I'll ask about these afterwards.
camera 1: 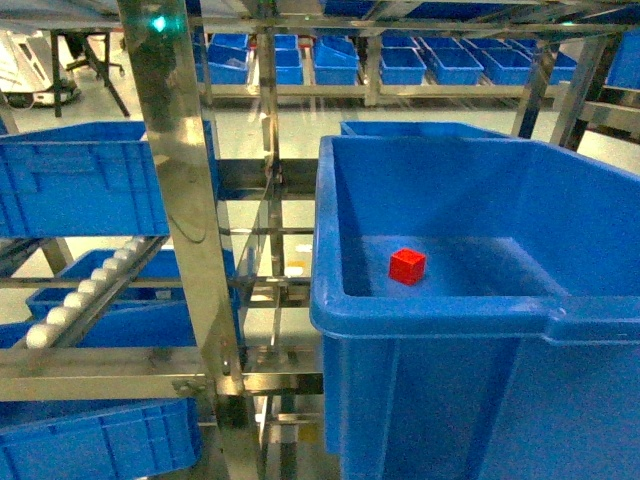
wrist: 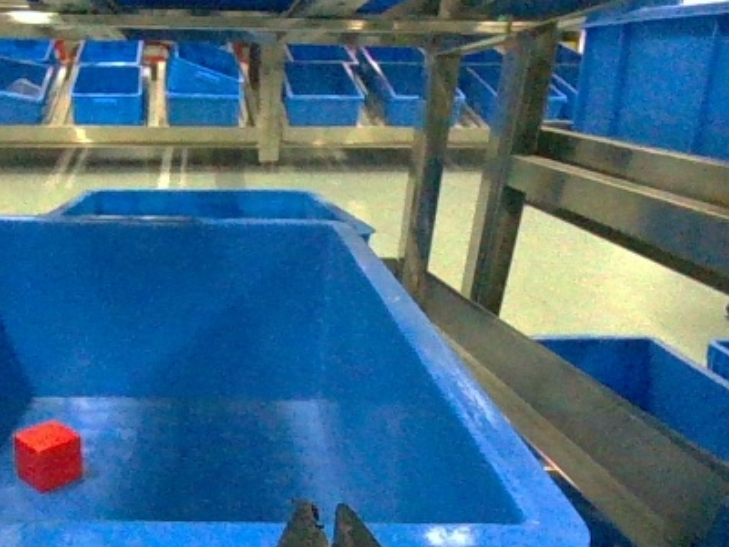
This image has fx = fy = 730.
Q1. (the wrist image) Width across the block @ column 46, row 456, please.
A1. 50 mm wide.

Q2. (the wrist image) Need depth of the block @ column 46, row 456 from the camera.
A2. 518 mm.

